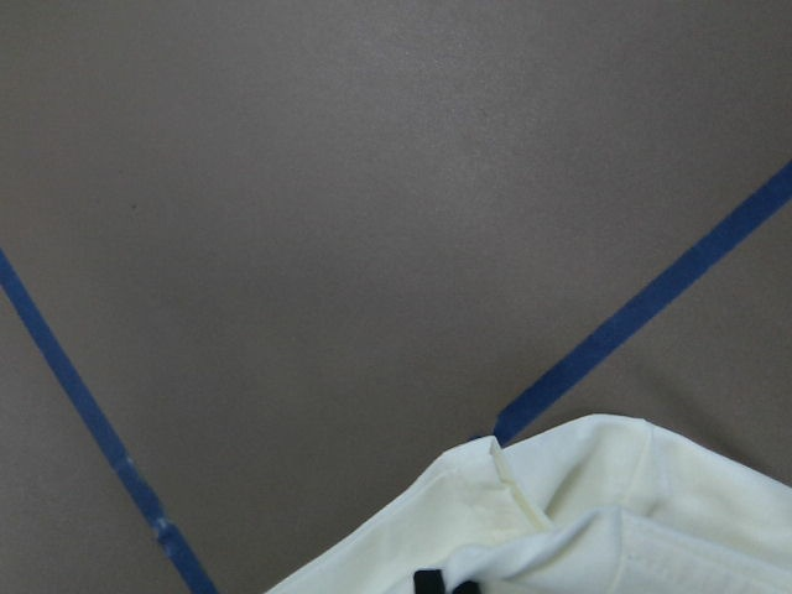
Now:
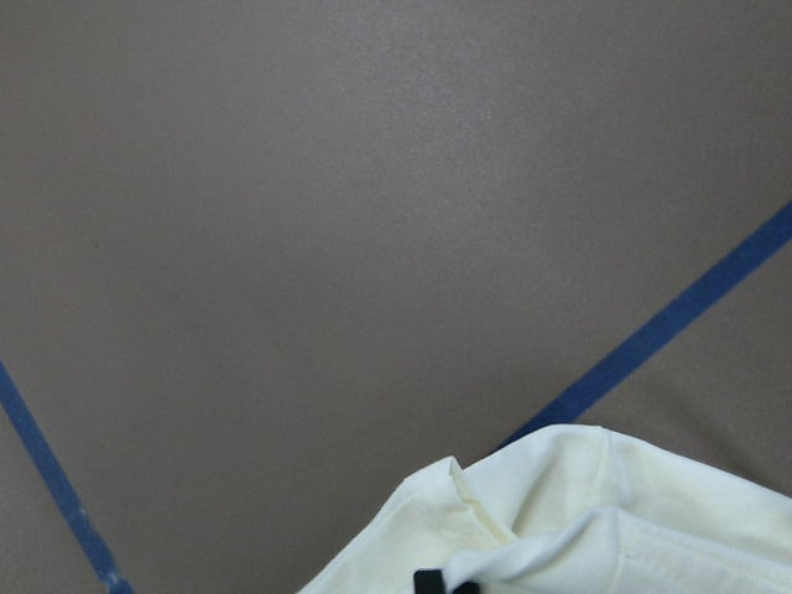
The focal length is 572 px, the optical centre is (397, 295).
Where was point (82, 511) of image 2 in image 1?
[129, 461]
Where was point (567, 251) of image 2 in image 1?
[596, 197]
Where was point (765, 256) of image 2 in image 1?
out of view
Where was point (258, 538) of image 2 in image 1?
[300, 481]
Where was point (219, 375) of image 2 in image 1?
[258, 328]
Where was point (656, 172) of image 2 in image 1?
[683, 117]
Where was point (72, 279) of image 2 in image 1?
[112, 241]
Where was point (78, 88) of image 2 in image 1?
[112, 57]
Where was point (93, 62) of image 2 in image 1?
[125, 32]
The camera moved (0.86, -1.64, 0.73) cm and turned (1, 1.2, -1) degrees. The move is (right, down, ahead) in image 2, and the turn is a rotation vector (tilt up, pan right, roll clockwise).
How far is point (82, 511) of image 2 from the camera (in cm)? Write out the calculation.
In image 1: (129, 461)
Lens distortion: small
With the camera's turn undone = (129, 461) rotated by (-1, -1.2, 1) degrees = (110, 469)
Disparity in y = 469 - 511 = -42 px
Pixels from centre = 469 - 295 = 174 px
Depth = (focal length × move down - pixels from centre × move ahead) / disparity = (572 × (-1.64) - 174 × 0.73) / (-42) = (-938.08 - 127.02) / (-42) = -1065.1 / (-42) = 25.4 cm
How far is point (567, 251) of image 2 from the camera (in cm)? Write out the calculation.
In image 1: (596, 197)
Lens distortion: small
With the camera's turn undone = (596, 197) rotated by (-1, -1.2, 1) degrees = (584, 211)
Disparity in y = 211 - 251 = -40 px
Pixels from centre = 211 - 295 = -84 px
Depth = (focal length × move down - pixels from centre × move ahead) / disparity = (572 × (-1.64) - (-84) × 0.73) / (-40) = (-938.08 - (-61.32)) / (-40) = -876.76 / (-40) = 21.9 cm
